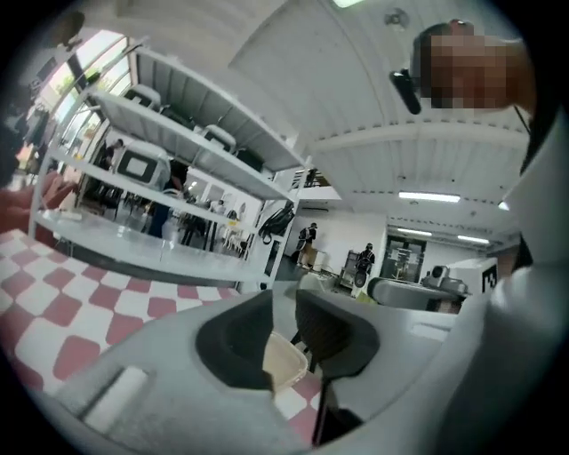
depth order the spot at pixel 318,266 vs the spot at pixel 276,115 - farther: the spot at pixel 318,266
the spot at pixel 171,268 camera range: 0.75 meters
depth reading for the spot at pixel 236,109: 0.89 meters
the spot at pixel 338,131 depth (from camera): 1.99 meters
